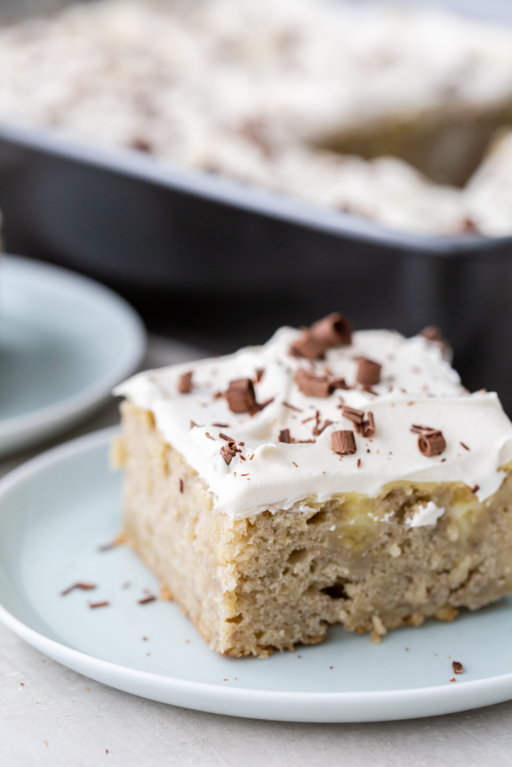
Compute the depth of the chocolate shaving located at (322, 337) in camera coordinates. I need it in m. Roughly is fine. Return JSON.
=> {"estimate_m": 0.31}
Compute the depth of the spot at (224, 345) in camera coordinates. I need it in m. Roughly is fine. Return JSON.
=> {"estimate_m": 0.40}
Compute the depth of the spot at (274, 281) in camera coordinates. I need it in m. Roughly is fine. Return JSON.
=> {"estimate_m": 0.37}
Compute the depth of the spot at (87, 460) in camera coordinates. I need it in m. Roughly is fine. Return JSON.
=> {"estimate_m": 0.33}
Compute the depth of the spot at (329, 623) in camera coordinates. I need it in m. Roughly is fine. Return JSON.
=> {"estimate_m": 0.29}
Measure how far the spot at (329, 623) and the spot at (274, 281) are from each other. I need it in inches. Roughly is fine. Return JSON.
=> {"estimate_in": 5}
